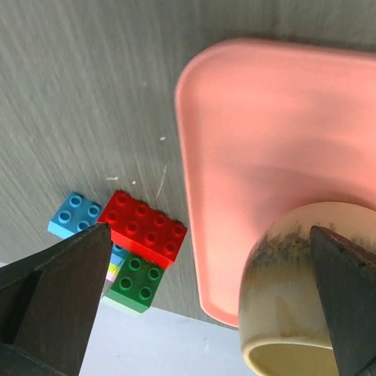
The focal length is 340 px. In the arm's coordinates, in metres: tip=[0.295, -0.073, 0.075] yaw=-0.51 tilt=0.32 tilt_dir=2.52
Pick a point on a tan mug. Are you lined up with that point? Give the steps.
Tan mug: pixel (307, 298)
Where the gripper would land: (244, 146)
Error right in the picture ≈ 0.048 m
Error up in the picture ≈ -0.018 m
Picture right, in the arm's axes = (cos(yaw), sin(yaw)) = (cos(-0.51), sin(-0.51)) = (0.873, -0.488)
Picture up, in the arm's axes = (-sin(yaw), cos(yaw)) = (0.488, 0.873)
Move = error right × picture right + error up × picture up = 0.048 × (0.873, -0.488) + (-0.018) × (0.488, 0.873) = (0.033, -0.039) m
Target = tip + move = (0.295, -0.073) + (0.033, -0.039) = (0.328, -0.112) m
Length of the move = √(0.033² + (-0.039)²) = 0.051 m
Lined up (within 0.02 m)? 0.051 ≥ 0.02, so no
